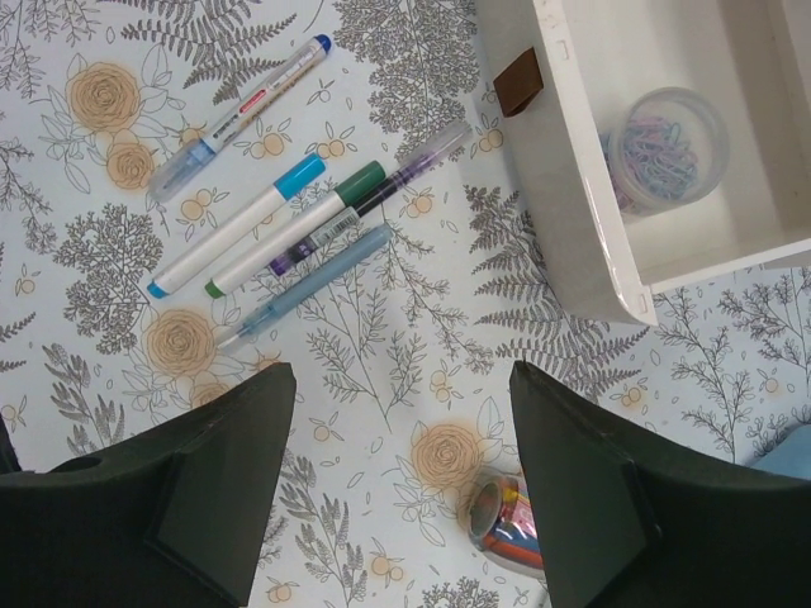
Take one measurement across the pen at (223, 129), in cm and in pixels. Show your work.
Real size ≈ 13.5 cm
Opposite edges: (151, 195), (326, 36)
Size in pixels = sqrt((326 - 151)^2 + (195 - 36)^2) = 236 px
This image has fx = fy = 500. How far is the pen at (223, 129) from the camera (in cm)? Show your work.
Depth = focal length * real size / size in pixels = 500 * 13.5 / 236 = 28.6 cm
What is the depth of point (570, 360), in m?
0.31
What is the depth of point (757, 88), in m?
0.30
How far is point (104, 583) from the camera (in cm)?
6.2
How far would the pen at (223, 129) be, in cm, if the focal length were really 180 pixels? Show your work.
Depth = focal length * real size / size in pixels = 180 * 13.5 / 236 = 10.3 cm
